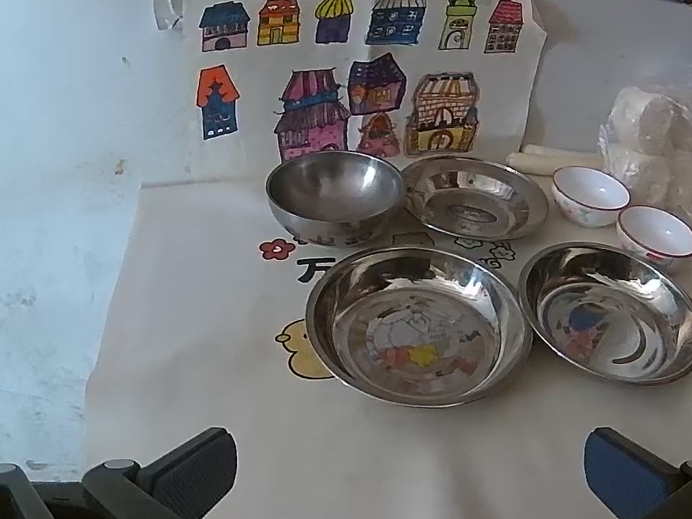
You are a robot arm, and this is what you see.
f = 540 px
The steel bowl at x=335, y=194 — how wide is it in reality (centimeters)? 12.8
What's the z-distance of the steel bowl at x=335, y=194 from the camera (centimeters)? 52.2
